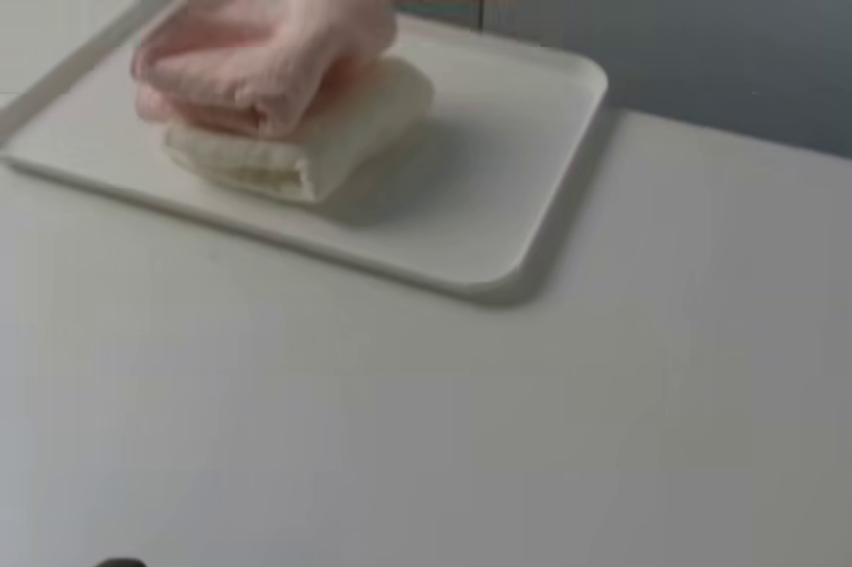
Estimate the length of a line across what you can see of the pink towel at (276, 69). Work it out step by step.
Actual span ~ 13.6 cm
Edge pixels: (132, 69), (360, 69)
Span in pixels = 360 - 132 = 228 px
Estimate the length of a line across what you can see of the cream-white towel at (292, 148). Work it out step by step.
Actual span ~ 16.0 cm
Edge pixels: (202, 176), (429, 107)
Span in pixels = sqrt((429 - 202)**2 + (176 - 107)**2) = 237 px
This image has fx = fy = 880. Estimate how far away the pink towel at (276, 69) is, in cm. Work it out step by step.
Depth = focal length * actual span / span in pixels = 880 * 13.6 / 228 = 52.5 cm
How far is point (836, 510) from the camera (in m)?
0.427
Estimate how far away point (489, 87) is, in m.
0.659
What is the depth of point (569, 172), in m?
0.592
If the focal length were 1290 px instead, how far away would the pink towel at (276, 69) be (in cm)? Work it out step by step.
Depth = focal length * actual span / span in pixels = 1290 * 13.6 / 228 = 76.9 cm
